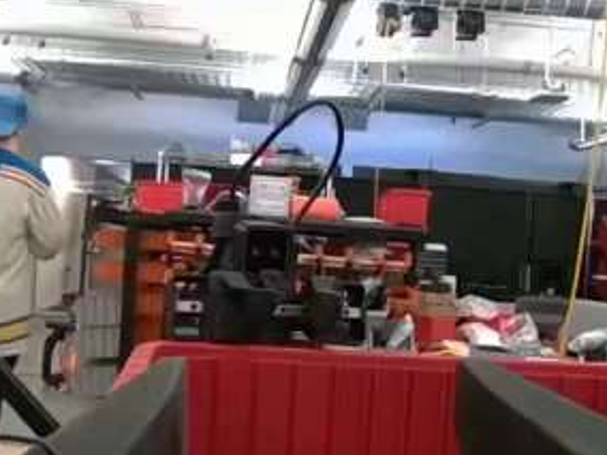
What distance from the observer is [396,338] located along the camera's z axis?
7.617 ft

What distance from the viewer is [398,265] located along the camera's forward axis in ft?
7.683

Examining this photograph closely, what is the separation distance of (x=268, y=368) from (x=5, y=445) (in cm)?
45.4

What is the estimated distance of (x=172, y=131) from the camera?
16.901 ft

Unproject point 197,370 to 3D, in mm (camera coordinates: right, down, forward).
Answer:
(-84, 113, 538)

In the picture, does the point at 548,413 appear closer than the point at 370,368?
Yes

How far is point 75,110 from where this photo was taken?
5127 mm

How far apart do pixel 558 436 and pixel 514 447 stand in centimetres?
1.1

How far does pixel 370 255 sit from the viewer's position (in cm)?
235.0

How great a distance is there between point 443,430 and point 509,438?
1.617 feet

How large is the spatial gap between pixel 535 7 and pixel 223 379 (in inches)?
151.75

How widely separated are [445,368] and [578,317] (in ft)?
8.344

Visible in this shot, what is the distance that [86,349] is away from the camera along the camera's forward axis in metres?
2.841

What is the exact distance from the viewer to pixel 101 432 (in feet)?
0.245

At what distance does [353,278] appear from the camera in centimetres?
233.1

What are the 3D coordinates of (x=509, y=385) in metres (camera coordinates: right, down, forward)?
(0.027, 0.021, 0.094)

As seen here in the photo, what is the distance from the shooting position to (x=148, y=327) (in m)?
2.650

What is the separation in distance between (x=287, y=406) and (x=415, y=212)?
6.350 feet

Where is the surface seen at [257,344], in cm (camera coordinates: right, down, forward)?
(-3.9, 9.7, 56.6)
